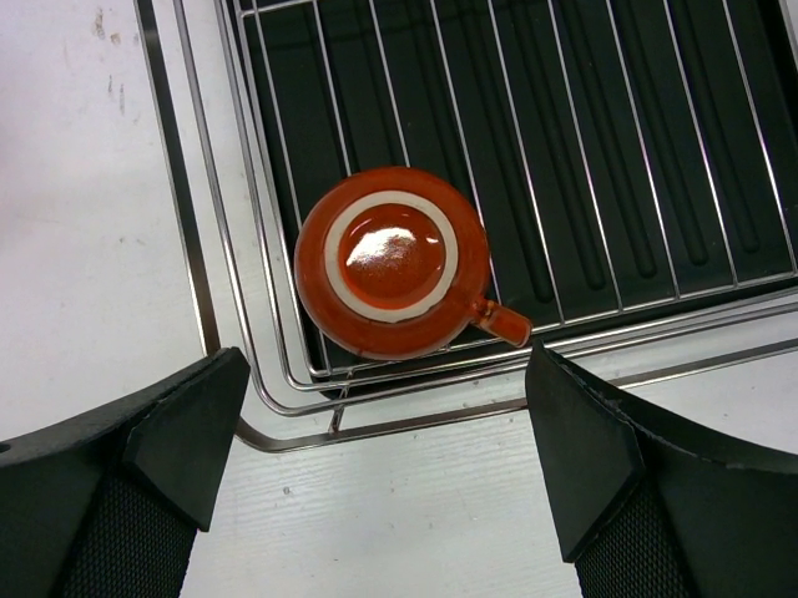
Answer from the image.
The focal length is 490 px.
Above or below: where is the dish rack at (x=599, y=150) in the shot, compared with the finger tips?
The dish rack at (x=599, y=150) appears above the finger tips in the shot.
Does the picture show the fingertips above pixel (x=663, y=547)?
Yes.
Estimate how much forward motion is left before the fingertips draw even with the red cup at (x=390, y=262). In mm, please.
The red cup at (x=390, y=262): 52 mm.
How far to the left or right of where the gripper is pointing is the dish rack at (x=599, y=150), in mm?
From here, 117 mm right.
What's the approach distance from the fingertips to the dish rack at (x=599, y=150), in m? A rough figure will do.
Still 0.16 m.
